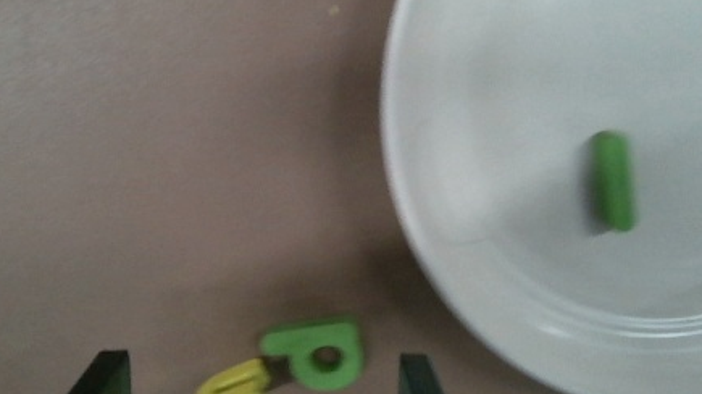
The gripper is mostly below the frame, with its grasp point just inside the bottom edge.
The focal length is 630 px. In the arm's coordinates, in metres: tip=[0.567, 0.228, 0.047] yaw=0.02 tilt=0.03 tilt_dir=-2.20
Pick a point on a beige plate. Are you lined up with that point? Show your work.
Beige plate: at (499, 297)
Spot straight below the gripper: (279, 307)
Error right in the picture ≈ 0.070 m
Error up in the picture ≈ 0.010 m
Picture right, in the arm's axes = (cos(yaw), sin(yaw)) = (cos(0.02), sin(0.02)) = (1.000, 0.020)
Picture up, in the arm's axes = (-sin(yaw), cos(yaw)) = (-0.020, 1.000)
Move = error right * picture right + error up * picture up = 0.070 * (1.000, 0.020) + 0.010 * (-0.020, 1.000) = (0.070, 0.011) m
Target = tip + move = (0.567, 0.228) + (0.070, 0.011) = (0.637, 0.239) m
Distance to move = sqrt(0.070^2 + 0.011^2) = 0.071 m
Lined up (within 0.02 m)? 0.071 >= 0.02, so no
